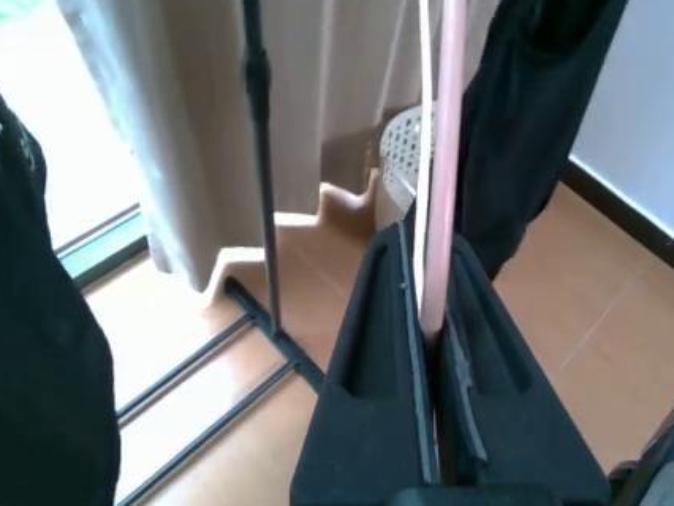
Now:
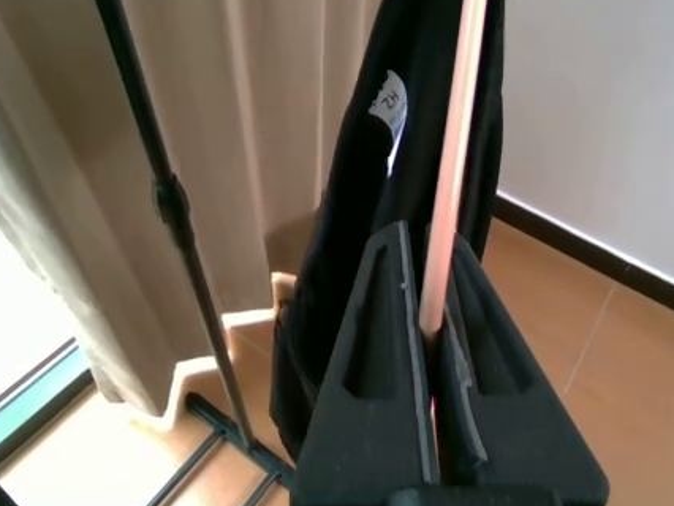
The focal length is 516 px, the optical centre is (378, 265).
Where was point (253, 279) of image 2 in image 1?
[304, 183]
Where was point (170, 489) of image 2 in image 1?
[200, 357]
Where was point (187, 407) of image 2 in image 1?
[225, 289]
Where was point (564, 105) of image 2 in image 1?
[644, 64]
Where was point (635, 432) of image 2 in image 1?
[638, 396]
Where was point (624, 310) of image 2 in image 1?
[655, 283]
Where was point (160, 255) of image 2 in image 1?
[226, 139]
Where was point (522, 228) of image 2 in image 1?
[573, 185]
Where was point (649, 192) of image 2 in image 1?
out of view
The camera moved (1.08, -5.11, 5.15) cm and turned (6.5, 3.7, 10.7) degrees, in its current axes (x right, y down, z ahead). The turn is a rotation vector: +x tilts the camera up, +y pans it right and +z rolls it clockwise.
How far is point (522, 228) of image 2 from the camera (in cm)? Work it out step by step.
In image 1: (573, 185)
Lens distortion: small
Corrected for the turn = (573, 185) rotated by (-6.5, -3.7, -10.7) degrees = (521, 214)
Shift in y = 214 - 228 = -14 px
Pixels from centre = 214 - 265 = -51 px
Depth = (focal length * move down - pixels from centre * move ahead) / shift = (516 * (-5.11) - (-51) * 5.15) / (-14) = (-2636.76 - (-262.65)) / (-14) = -2374.11 / (-14) = 169.6 cm
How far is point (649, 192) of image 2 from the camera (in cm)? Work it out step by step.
In image 1: out of view, so can't triangulate
Depth: about 142.5 cm
